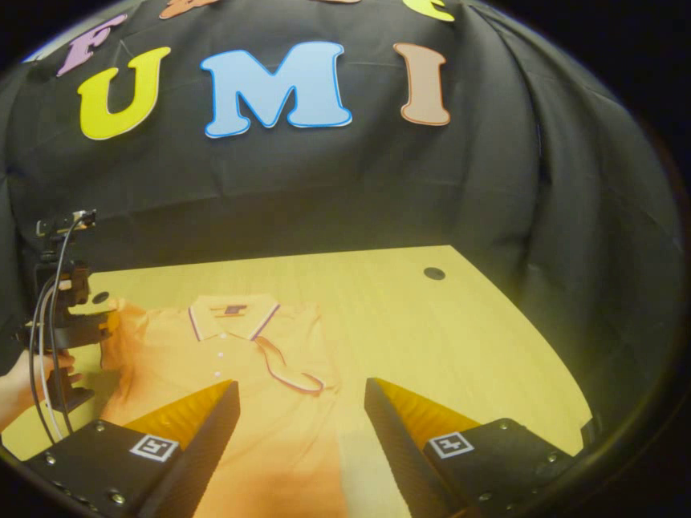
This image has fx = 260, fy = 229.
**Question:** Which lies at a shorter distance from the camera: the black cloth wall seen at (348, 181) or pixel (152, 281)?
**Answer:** Pixel (152, 281)

